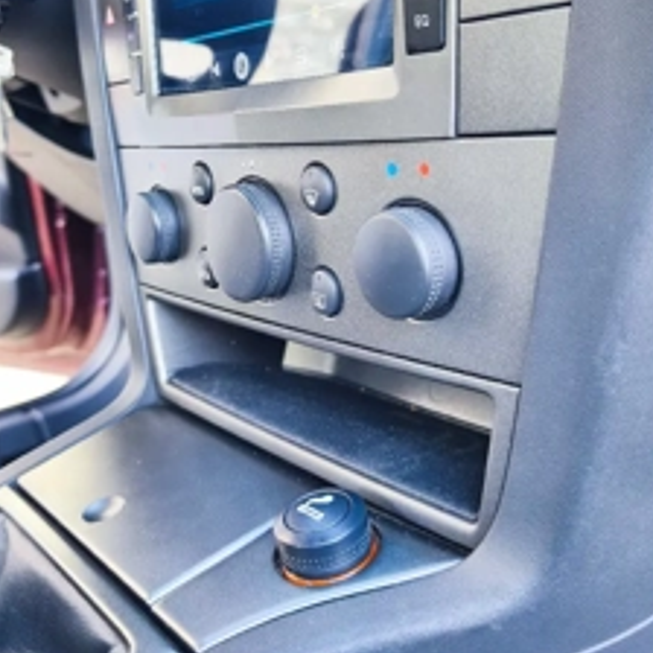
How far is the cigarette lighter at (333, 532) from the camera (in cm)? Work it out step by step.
Opposite edges: (274, 538), (379, 538)
True size ≈ 3.3 cm
Size in the image = 379 - 274 = 105 px
Focal length ≈ 770 px
Depth = focal length * true size / size in the image = 770 * 3.3 / 105 = 24.2 cm
